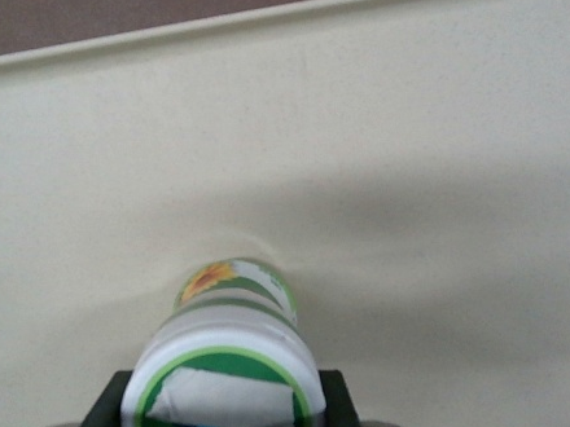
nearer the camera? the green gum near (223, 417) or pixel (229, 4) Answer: The green gum near (223, 417)
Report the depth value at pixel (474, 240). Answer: 217 millimetres
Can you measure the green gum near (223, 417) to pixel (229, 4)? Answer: 156 millimetres
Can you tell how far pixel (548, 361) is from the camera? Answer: 227 millimetres
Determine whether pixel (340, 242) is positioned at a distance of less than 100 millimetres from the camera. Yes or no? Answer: No
